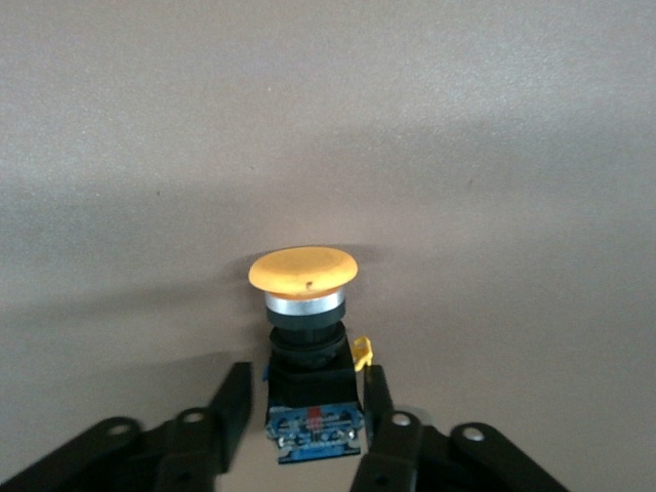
Prompt: what depth is the button near x=304, y=338 at
A: 0.139 metres
B: 0.030 metres
C: 0.083 metres
D: 0.050 metres
Response: A

Prompt: Report the depth value at the spot at x=366, y=229.
A: 0.054 metres
B: 0.092 metres
C: 0.159 metres
Response: C

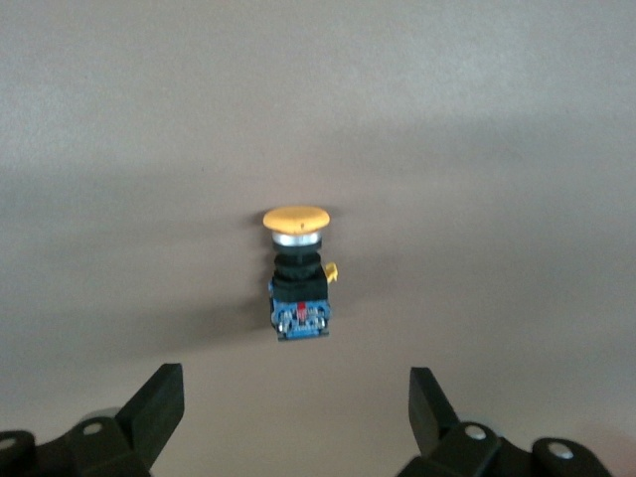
Prompt: what depth is the spot at x=474, y=159 at
A: 0.498 metres
B: 0.252 metres
C: 0.354 metres
Response: B

Prompt: Report the depth value at the button near x=296, y=273.
A: 0.225 metres
B: 0.379 metres
Response: A

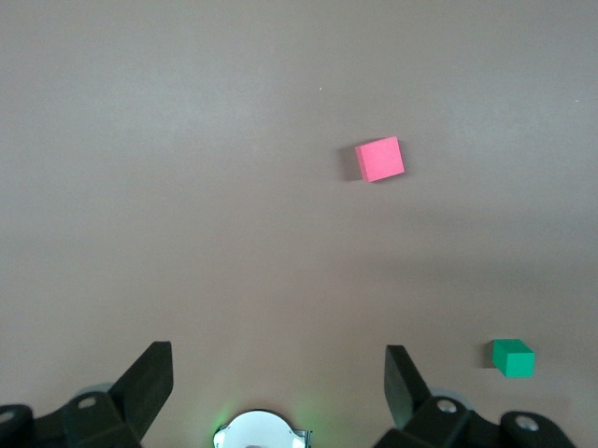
Prompt: what depth is the green cube near x=513, y=357 at
A: 1.392 metres
B: 0.142 metres
C: 0.651 metres
D: 0.304 metres
Response: C

Prompt: Report the depth value at the red cube near x=380, y=159.
A: 1.279 metres
B: 0.577 metres
C: 0.859 metres
D: 1.905 metres
Response: B

